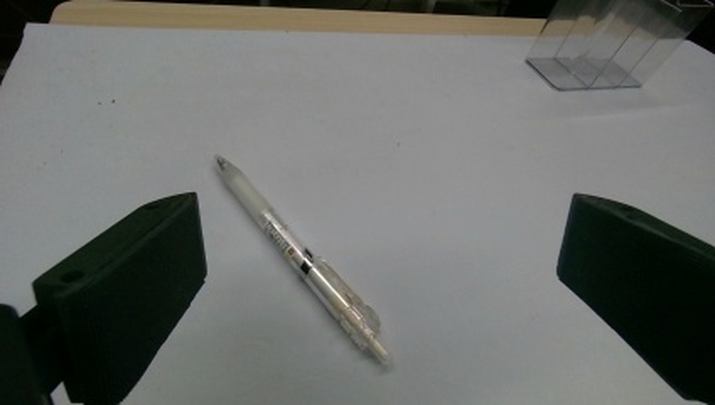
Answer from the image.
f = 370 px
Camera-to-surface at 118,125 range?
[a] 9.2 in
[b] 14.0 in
a
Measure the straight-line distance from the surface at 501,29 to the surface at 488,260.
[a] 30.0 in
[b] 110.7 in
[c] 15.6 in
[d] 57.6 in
c
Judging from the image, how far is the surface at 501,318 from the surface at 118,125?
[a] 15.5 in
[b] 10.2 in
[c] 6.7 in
b
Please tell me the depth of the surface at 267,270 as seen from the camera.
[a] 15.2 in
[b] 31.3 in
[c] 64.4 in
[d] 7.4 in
d
